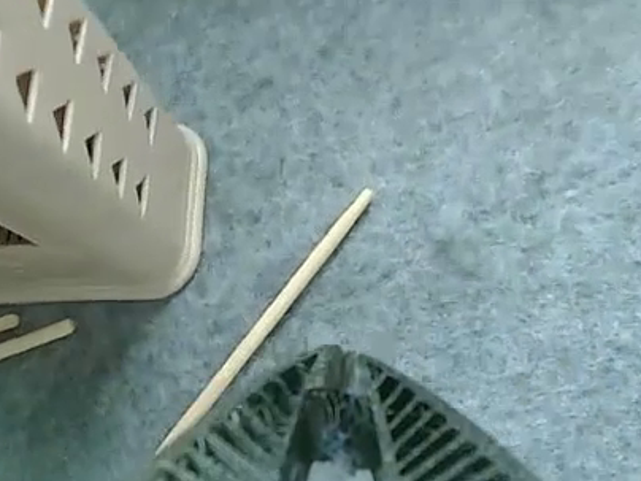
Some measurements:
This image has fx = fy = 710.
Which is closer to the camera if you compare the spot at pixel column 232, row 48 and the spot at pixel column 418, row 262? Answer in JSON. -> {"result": "spot at pixel column 418, row 262"}
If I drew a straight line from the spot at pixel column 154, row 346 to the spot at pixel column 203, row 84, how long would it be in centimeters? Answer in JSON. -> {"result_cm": 11.1}
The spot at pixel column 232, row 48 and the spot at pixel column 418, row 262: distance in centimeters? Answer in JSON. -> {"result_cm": 12.6}
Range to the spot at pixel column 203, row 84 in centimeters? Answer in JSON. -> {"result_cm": 30.5}
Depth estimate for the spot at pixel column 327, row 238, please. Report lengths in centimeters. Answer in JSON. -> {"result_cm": 26.4}
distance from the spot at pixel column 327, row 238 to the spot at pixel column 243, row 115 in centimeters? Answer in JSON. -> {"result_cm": 6.9}
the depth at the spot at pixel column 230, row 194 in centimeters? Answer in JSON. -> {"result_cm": 28.3}
